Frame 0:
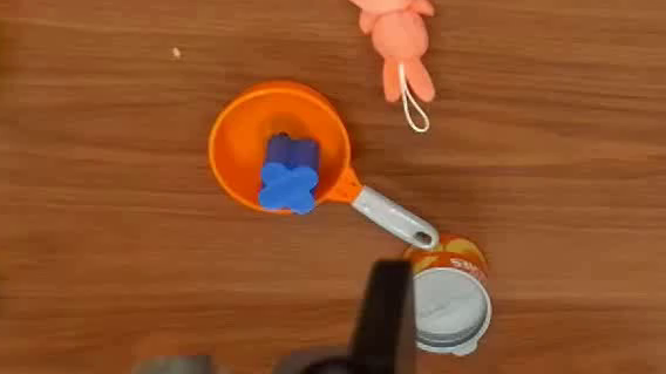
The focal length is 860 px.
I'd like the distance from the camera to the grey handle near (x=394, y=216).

around 56.7 cm

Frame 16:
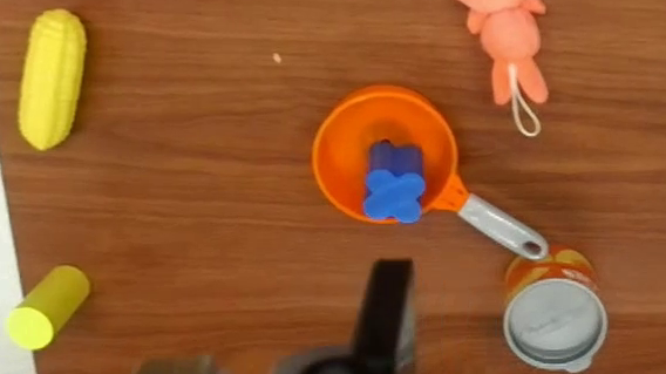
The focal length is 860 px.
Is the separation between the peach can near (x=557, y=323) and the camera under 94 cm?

yes

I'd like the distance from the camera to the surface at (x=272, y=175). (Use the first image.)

around 55.1 cm

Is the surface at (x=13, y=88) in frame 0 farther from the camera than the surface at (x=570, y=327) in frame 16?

yes

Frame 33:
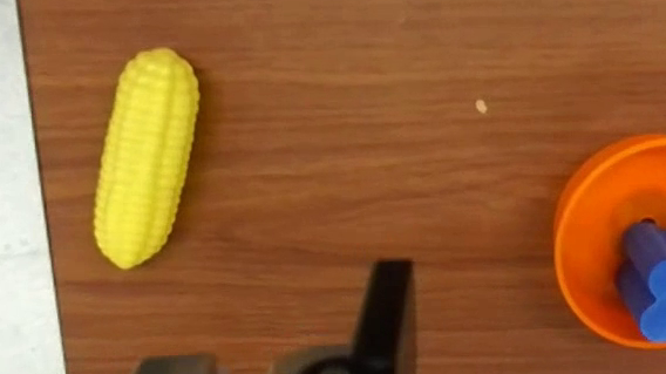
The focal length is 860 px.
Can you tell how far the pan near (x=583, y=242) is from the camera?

around 34.2 cm

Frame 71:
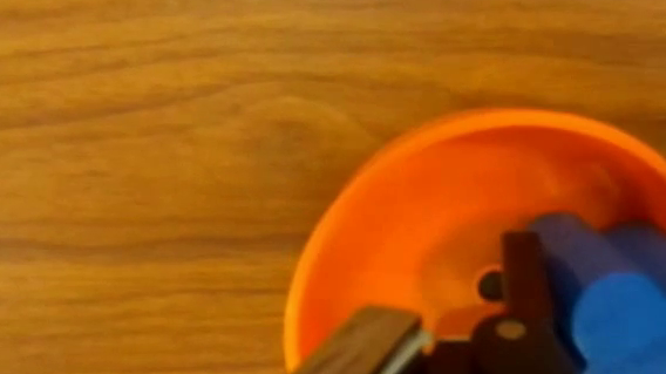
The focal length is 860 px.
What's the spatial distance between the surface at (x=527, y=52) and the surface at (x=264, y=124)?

around 5.9 cm

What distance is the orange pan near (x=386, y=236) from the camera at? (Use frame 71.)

around 18.5 cm

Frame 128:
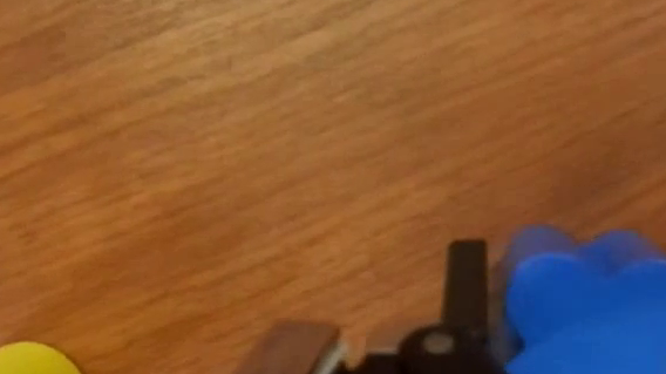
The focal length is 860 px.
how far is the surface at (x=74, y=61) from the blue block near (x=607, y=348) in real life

around 13.4 cm

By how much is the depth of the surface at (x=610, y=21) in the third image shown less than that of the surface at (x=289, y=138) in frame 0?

24.1 cm

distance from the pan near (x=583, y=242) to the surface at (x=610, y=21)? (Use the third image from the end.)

around 9.1 cm

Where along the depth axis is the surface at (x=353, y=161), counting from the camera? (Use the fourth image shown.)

around 19.2 cm

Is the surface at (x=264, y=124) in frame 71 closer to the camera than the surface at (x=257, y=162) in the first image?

yes

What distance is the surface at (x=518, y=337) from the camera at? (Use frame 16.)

around 53.5 cm

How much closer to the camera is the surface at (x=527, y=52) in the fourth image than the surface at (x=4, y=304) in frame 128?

3.9 cm

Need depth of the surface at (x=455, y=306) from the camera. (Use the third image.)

around 37.1 cm

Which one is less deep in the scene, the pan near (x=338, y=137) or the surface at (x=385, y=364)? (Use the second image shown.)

the surface at (x=385, y=364)

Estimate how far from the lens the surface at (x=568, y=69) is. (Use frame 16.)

around 52.1 cm

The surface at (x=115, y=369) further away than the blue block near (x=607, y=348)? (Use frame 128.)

yes

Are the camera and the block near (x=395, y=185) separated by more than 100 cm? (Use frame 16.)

no

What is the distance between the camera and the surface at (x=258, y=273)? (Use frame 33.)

around 38.4 cm

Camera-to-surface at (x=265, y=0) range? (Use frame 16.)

around 54.4 cm

